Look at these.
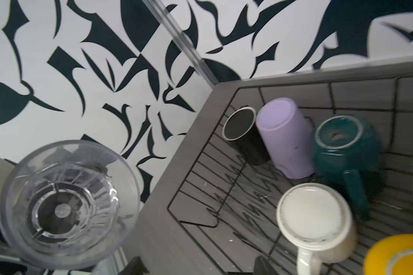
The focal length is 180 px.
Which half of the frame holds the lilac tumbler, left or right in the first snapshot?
Right.
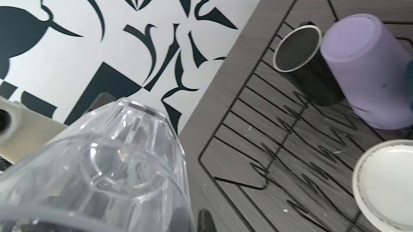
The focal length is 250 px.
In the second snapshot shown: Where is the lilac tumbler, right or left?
Right.
